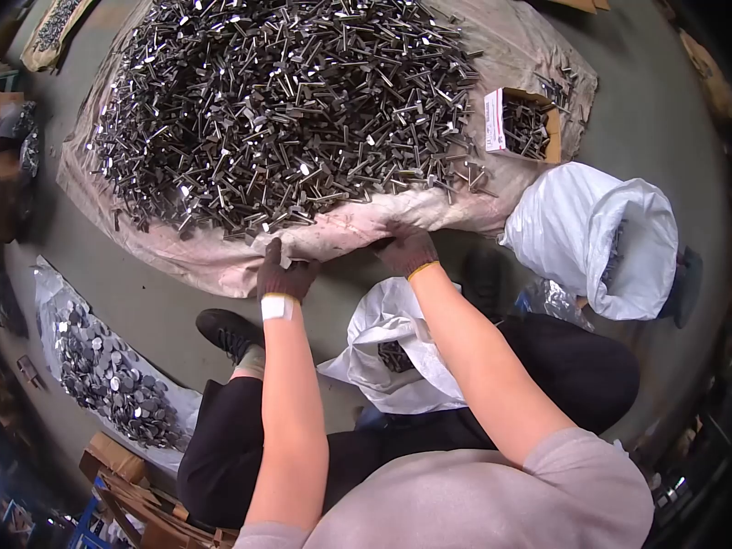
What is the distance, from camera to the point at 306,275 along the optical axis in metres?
0.480

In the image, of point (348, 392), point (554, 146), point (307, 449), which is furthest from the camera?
point (348, 392)

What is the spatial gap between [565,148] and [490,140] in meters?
0.245

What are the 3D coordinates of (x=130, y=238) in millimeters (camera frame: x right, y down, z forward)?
(-580, -93, 510)

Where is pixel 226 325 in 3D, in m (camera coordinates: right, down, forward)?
(-0.300, 0.110, 0.547)

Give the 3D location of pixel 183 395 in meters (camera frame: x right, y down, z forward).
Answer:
(-0.556, 0.370, 0.666)

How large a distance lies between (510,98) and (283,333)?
0.600 metres

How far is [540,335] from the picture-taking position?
1.258ft

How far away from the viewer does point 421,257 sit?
1.474 ft

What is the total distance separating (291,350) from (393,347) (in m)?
0.270

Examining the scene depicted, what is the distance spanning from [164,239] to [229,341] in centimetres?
28.4

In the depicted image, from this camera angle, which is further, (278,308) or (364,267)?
(364,267)

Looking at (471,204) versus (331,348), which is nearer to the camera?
(471,204)

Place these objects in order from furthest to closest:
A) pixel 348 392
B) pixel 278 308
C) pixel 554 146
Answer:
pixel 348 392 → pixel 554 146 → pixel 278 308

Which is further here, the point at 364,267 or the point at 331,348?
the point at 331,348

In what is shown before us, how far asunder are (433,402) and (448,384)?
3.85 inches

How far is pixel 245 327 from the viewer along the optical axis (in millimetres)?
553

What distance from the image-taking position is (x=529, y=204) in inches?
19.53

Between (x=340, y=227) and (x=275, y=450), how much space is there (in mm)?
369

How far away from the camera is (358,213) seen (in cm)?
48.7

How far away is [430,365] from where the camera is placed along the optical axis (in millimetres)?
411

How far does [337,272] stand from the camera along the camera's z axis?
1.772 ft

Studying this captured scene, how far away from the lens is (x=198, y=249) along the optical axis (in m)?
0.523
